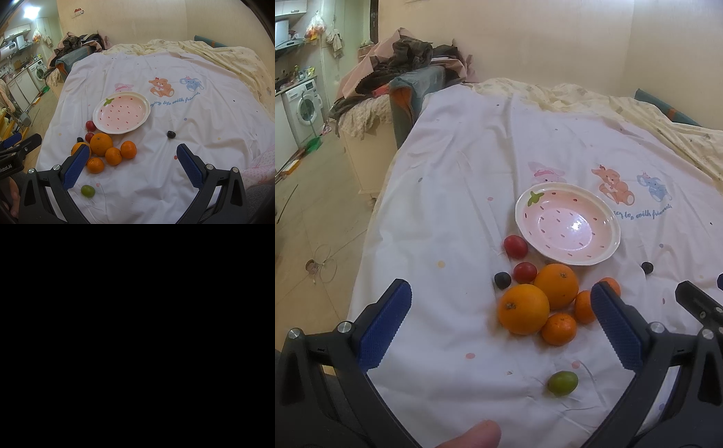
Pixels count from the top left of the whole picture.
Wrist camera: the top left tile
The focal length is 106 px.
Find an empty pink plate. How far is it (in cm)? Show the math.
Location: (146, 103)
Edge pixels: (93, 122), (149, 103)
Apparent span = sqrt((149 - 93)**2 + (122 - 103)**2) = 59 px
Physical span ~ 19.9 cm
Depth = focal length * physical span / apparent span = 106 * 19.9 / 59 = 35.8 cm
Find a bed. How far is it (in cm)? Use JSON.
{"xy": [197, 120], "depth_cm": 29.1}
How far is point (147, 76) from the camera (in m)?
0.52
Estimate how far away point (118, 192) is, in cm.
17.6
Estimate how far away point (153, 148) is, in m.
0.26
